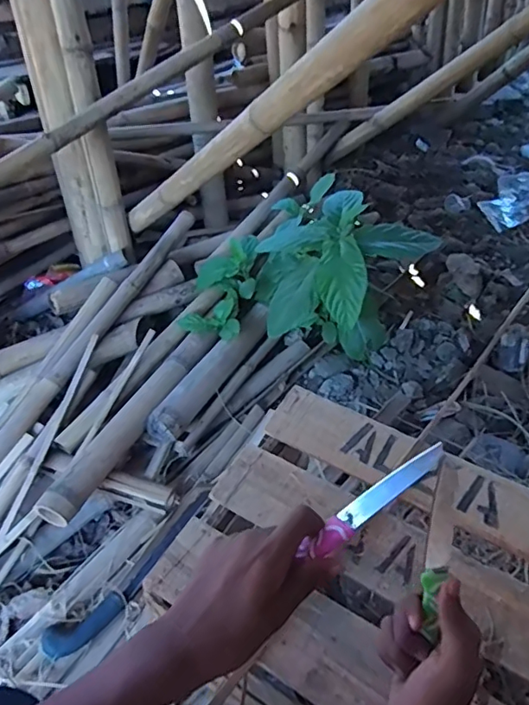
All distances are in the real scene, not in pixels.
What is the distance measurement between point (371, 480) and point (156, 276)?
93.4 centimetres

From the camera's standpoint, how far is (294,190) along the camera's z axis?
1.864m

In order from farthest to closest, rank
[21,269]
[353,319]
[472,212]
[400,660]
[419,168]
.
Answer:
[419,168] > [472,212] > [21,269] > [353,319] > [400,660]

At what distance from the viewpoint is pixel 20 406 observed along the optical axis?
1.131 metres

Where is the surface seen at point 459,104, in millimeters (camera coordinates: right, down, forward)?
(924, -1174, 2440)

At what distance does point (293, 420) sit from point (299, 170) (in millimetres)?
1338

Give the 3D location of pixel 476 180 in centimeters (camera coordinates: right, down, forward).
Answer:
(83.7, -68.0, 203.0)

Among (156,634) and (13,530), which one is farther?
(13,530)

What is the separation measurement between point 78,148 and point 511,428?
1.255 m

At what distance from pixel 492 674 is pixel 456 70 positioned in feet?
5.003

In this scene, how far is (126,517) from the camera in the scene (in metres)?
1.066

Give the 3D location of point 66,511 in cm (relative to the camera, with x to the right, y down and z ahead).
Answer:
(-35.8, 28.9, 93.3)

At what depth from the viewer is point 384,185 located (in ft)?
6.848

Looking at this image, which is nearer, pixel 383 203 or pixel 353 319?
pixel 353 319

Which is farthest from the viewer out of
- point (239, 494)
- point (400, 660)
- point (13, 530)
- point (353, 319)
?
point (353, 319)

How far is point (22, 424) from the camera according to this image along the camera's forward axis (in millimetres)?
1108

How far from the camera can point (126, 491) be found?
3.336 feet

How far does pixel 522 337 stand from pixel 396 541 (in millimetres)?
997

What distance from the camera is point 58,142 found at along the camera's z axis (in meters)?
1.180

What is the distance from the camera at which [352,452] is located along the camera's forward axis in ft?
2.244

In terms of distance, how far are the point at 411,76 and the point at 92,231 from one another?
173.0 cm

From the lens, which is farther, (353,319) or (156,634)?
(353,319)

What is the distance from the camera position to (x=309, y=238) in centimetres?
124.5
